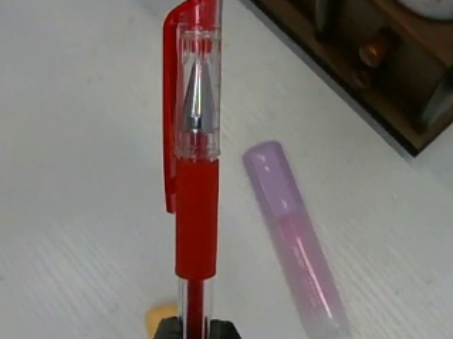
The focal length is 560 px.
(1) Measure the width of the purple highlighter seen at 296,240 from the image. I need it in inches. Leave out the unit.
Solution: 1.0
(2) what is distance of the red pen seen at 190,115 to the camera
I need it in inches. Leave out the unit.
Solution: 4.9
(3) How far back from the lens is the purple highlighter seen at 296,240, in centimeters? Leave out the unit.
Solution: 31.7
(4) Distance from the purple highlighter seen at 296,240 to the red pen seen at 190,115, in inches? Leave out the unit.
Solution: 8.0
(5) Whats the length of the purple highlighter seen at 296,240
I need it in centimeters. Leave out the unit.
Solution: 11.8
